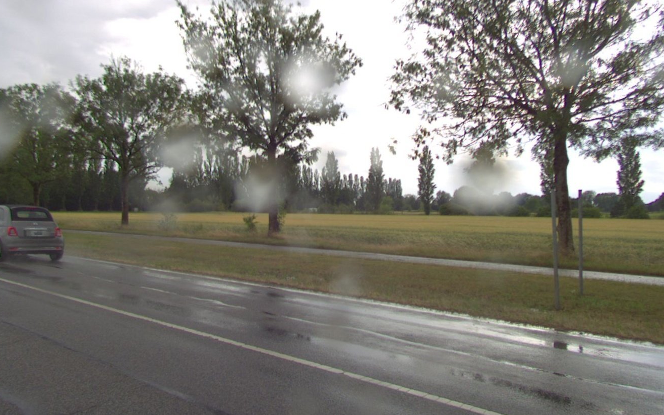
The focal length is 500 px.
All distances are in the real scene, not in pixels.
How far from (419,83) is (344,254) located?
6.25 metres

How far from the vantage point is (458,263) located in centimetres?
1571

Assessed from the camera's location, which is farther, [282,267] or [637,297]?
[282,267]

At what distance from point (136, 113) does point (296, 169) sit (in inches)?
461

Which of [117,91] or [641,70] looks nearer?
[641,70]

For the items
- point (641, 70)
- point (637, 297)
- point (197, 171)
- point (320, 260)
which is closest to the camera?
point (637, 297)

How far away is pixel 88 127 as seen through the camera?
28624 millimetres

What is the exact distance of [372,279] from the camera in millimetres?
11493

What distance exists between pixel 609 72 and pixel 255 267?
37.1 ft

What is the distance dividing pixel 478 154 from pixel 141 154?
2308 cm

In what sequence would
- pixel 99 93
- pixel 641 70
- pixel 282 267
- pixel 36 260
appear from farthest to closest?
pixel 99 93 > pixel 641 70 > pixel 282 267 > pixel 36 260

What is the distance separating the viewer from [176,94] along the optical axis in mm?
30550

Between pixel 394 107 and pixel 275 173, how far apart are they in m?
9.15

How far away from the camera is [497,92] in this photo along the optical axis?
47.7 ft

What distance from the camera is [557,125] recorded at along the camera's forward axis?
1396 cm

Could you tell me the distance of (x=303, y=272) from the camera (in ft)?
42.0

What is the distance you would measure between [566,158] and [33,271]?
50.6ft

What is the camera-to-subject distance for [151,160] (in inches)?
1232

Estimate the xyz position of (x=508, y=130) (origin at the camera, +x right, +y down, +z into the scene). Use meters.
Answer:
(5.99, -2.57, 17.52)

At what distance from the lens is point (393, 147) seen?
17.8m

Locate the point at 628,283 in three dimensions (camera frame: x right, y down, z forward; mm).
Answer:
(6194, 1539, 11020)

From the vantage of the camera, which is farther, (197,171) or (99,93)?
(197,171)

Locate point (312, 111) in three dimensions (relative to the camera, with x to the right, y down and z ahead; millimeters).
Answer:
(-904, -4224, 22665)
